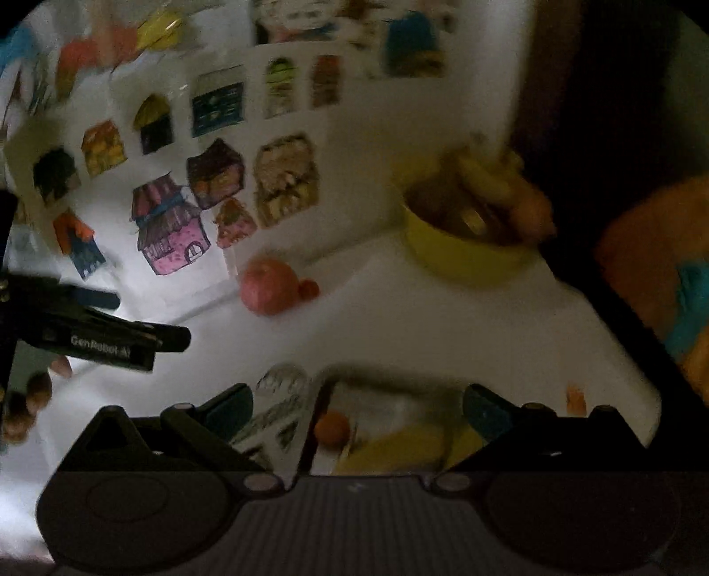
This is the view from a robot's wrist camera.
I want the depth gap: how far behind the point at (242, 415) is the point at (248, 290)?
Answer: Looks like 25.1 centimetres.
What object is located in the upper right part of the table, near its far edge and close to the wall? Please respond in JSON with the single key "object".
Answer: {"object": "yellow bowl"}
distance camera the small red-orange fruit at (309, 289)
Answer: It's roughly 39.3 centimetres from the lens.
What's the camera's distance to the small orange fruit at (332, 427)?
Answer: The small orange fruit at (332, 427) sits about 29.2 centimetres away.
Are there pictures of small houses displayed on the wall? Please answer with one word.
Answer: Yes
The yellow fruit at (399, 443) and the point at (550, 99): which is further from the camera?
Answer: The point at (550, 99) sits farther back.
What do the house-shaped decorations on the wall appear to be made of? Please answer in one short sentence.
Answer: They appear to be made of paper.
